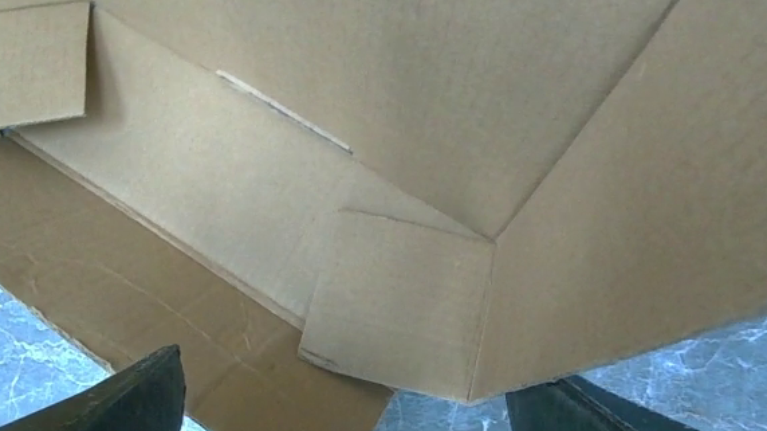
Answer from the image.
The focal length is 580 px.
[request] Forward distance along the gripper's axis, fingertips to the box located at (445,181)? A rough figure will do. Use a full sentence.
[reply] Along the tool axis, the box located at (445,181) sits beyond the tool tip by 0.05 m.
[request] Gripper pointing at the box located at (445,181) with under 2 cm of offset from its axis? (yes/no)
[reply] no
